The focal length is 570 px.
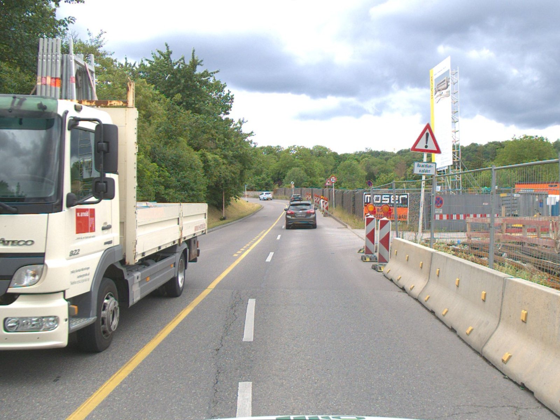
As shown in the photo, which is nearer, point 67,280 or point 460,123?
point 67,280

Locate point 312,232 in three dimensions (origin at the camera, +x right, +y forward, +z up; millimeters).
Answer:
(1600, 28014, -1084)

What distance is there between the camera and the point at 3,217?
17.2 feet

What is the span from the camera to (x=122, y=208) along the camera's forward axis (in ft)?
20.9

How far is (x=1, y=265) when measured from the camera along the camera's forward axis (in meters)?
5.23

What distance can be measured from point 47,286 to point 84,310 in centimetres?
39

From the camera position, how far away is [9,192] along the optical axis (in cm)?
650

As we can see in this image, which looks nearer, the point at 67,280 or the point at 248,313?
the point at 67,280

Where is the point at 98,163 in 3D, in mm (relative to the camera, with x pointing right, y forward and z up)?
(-2096, 6556, 504)

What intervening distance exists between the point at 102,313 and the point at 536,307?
14.0 ft

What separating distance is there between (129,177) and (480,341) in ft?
13.6

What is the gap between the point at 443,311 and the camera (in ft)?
26.0

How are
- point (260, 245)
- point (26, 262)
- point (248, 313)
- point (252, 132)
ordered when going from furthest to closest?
point (252, 132)
point (260, 245)
point (248, 313)
point (26, 262)

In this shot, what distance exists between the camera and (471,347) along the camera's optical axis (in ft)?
20.7

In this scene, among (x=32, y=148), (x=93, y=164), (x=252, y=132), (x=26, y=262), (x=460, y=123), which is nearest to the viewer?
(x=26, y=262)

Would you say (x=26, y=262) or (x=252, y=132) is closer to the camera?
(x=26, y=262)

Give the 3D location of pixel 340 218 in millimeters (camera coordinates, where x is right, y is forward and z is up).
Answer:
(4271, 39846, -585)

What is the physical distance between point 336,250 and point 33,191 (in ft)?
46.3

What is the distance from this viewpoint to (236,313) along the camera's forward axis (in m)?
8.12

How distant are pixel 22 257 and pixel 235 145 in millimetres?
40214

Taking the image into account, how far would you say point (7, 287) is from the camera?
5.24 metres

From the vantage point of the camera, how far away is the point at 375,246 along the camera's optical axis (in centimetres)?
1610

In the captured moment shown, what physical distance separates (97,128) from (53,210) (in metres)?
0.88
